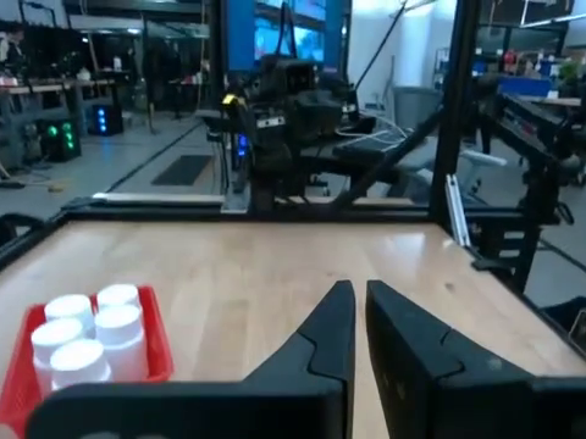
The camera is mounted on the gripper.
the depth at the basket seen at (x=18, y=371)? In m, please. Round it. 0.31 m
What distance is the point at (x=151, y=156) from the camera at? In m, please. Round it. 4.03 m
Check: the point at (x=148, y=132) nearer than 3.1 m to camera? nope
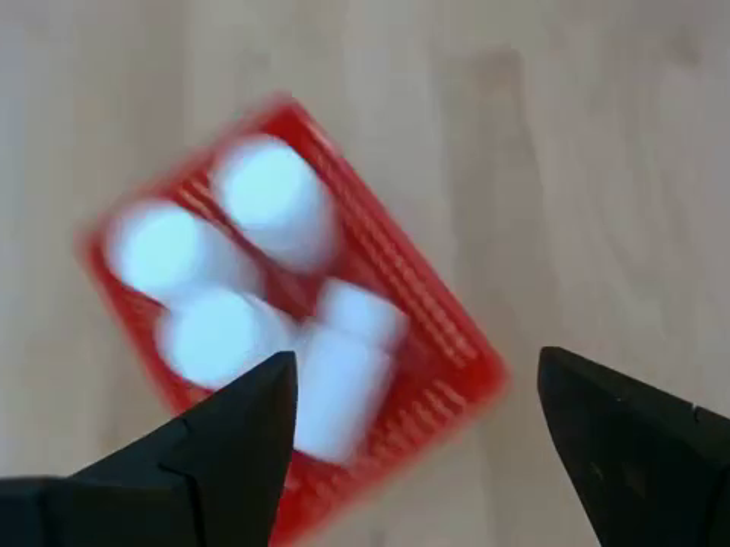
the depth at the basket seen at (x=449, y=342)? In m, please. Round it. 0.20 m
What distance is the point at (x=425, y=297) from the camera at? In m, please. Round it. 0.20 m
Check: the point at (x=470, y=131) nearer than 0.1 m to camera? nope
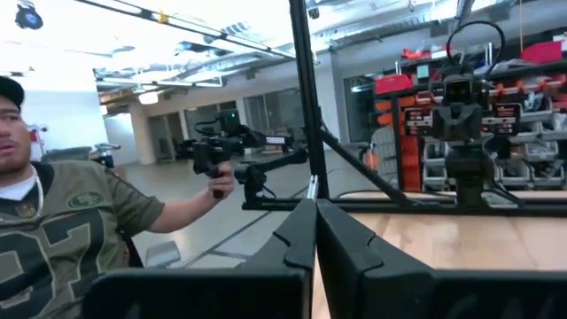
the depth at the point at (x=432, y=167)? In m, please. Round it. 2.34 m
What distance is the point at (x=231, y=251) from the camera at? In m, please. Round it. 2.65 m
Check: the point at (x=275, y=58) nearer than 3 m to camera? nope
